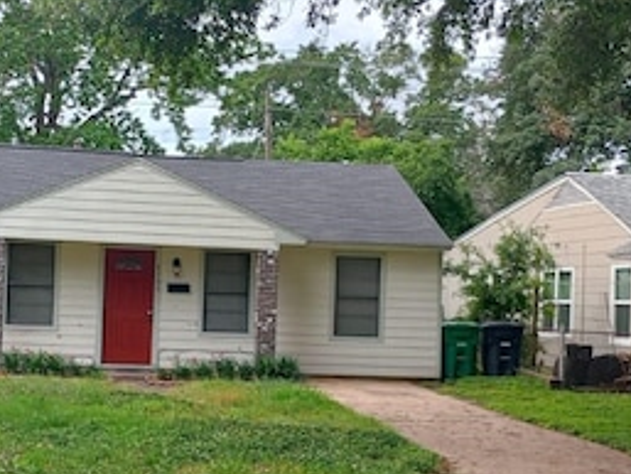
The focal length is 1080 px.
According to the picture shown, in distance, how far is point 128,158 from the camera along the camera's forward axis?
18.9m

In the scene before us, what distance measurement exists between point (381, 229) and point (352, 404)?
505cm

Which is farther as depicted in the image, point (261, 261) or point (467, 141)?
point (467, 141)

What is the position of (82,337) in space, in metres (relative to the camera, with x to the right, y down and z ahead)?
(-3.76, 1.62, 17.04)

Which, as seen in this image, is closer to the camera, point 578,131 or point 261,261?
point 261,261

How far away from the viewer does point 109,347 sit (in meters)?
17.2

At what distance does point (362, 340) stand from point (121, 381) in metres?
4.61

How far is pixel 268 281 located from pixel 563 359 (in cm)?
492

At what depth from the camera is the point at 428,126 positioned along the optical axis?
43.9 m

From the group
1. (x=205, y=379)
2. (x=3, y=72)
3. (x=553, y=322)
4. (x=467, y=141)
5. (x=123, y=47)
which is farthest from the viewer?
(x=467, y=141)

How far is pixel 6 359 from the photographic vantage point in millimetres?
16092

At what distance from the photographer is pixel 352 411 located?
1294 cm

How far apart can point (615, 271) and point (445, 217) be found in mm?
11488

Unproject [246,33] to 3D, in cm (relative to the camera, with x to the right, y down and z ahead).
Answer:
(-72, -208, 1117)

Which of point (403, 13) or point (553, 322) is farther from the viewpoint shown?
point (553, 322)

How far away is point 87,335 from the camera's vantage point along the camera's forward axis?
56.0 feet

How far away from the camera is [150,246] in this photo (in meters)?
16.9

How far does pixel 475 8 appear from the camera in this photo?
11.9 m

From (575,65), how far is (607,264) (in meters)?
8.03

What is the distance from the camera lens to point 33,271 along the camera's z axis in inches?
674

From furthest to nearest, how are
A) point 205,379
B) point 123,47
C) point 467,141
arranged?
point 467,141 → point 205,379 → point 123,47

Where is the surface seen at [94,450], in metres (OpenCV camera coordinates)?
(-1.80, 1.74, 8.59)

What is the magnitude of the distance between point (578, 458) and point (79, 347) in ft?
29.7
